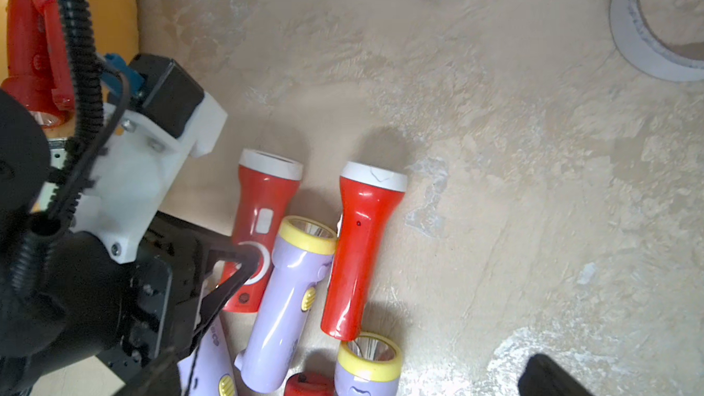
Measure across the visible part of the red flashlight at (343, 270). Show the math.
Real size ~ 11.6 cm
Edges: (324, 332), (377, 168)
Apparent size = sqrt((377 - 324)**2 + (332 - 168)**2) = 172 px
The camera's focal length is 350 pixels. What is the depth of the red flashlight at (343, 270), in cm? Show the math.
Distance from the camera = focal length * real size / apparent size = 350 * 11.6 / 172 = 23.6 cm
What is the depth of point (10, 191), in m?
0.095
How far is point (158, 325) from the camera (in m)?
0.174
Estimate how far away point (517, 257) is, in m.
0.255
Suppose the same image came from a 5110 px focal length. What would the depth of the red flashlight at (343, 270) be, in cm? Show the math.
Distance from the camera = focal length * real size / apparent size = 5110 * 11.6 / 172 = 344.6 cm
